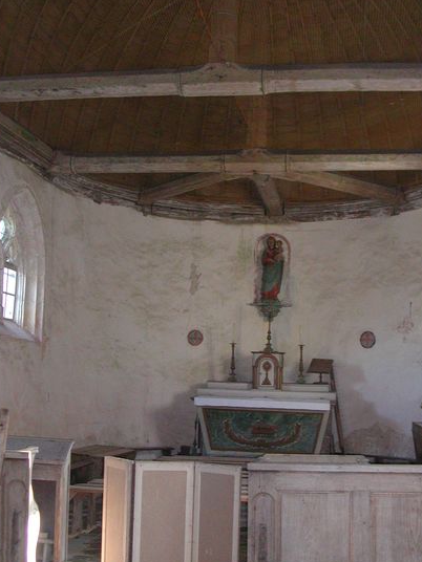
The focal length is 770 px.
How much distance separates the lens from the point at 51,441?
283 inches

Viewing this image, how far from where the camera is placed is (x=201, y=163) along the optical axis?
10594mm

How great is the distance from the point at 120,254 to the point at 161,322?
1321 millimetres

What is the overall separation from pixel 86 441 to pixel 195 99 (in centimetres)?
543

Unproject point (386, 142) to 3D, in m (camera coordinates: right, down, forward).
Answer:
(2.62, -2.07, 11.52)

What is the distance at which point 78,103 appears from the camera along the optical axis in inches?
430

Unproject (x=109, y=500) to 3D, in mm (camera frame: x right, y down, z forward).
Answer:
(-806, 1750, 6096)

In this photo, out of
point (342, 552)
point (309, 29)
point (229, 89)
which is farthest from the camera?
point (309, 29)

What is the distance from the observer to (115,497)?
235 inches

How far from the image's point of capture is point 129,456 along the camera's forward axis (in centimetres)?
1162

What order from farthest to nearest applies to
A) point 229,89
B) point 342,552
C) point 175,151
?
point 175,151
point 229,89
point 342,552

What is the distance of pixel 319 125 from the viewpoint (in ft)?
38.6

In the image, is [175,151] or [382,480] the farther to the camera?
[175,151]

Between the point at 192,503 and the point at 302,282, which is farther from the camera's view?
the point at 302,282

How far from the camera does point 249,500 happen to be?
5571 mm

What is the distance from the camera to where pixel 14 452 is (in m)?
5.91

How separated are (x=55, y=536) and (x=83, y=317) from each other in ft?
17.7

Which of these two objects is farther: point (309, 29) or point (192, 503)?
point (309, 29)

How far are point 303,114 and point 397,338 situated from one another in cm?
374

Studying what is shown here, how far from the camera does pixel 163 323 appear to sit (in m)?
12.8

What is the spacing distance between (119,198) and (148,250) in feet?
3.24

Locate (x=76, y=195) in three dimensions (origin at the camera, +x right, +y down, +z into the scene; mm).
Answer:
(-2044, -1295, 11779)

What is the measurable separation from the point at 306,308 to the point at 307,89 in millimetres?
5601
